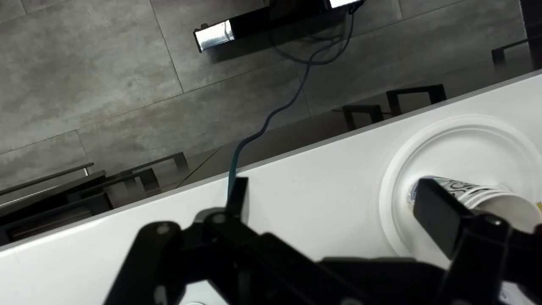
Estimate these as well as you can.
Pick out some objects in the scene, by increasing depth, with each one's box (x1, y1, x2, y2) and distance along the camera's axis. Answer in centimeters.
stacked paper cup: [406, 176, 542, 233]; 30.9 cm
white plate: [379, 115, 542, 265]; 41.6 cm

